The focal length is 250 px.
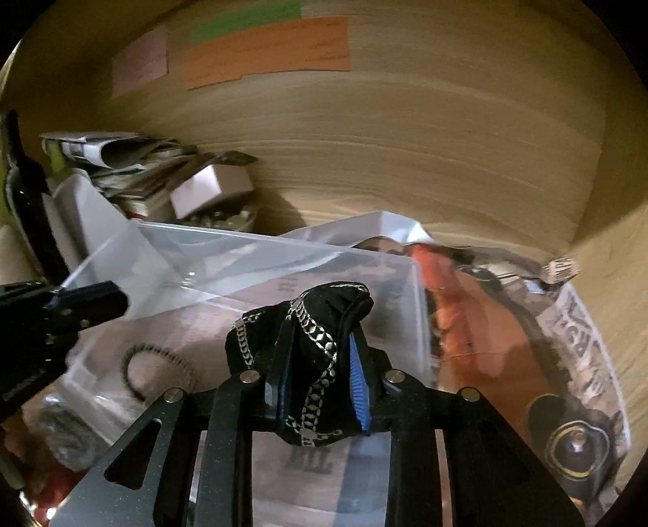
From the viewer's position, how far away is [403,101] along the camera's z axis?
192 mm

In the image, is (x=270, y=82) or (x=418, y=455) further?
(x=270, y=82)

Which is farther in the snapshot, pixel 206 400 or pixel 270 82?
pixel 270 82

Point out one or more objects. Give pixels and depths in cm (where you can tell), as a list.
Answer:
- cap (312, 337): 10.6 cm
- dark coiled hair tie (158, 369)
- bin (170, 239): 21.1 cm

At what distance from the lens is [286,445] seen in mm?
129

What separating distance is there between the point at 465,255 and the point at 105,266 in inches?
15.25

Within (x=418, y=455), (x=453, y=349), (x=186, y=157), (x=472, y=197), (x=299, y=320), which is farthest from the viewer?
(x=186, y=157)

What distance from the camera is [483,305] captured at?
219 mm

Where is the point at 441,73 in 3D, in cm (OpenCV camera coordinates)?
(11.7, -18.3, 16.0)

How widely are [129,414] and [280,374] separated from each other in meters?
0.16

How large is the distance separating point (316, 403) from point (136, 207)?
0.27 meters

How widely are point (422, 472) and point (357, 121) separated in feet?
0.87

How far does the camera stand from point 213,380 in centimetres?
16.3

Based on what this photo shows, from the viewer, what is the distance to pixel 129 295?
19.6cm

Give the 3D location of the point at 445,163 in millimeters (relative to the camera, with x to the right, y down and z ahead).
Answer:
(132, -108, 218)

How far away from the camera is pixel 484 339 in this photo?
0.18 metres

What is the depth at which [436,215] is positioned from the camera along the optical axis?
0.26 m

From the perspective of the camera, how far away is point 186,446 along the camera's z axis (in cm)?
5.1
